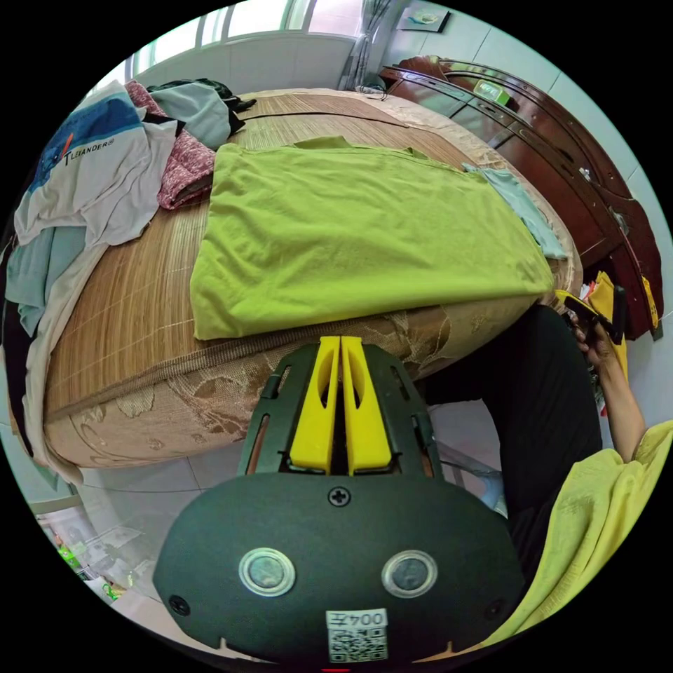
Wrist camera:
How far into the scene is the spot at (283, 439), counting from the camera? Reply in plain English.
Answer:
Approximately 6.6 cm.
30 cm: is the spot at (335, 303) farther than that from the camera?
Answer:
no
Please tell me whether the spot at (383, 175) or the spot at (458, 301) is farther from the camera. Reply in plain English.
Answer:
the spot at (383, 175)
Let me know whether the spot at (345, 226) is farther from the camera than 54 cm.
Answer:
no
Can you estimate how far the spot at (197, 230) is from the spot at (383, 175)? Reply in plain English.
Answer:
roughly 33.9 cm
Judge whether the spot at (197, 230) lies more than 40 cm away from the camera.
Answer:
no
Say the depth of the spot at (446, 361). Reply in plain English.
Answer:
The spot at (446, 361) sits about 30.1 cm away.
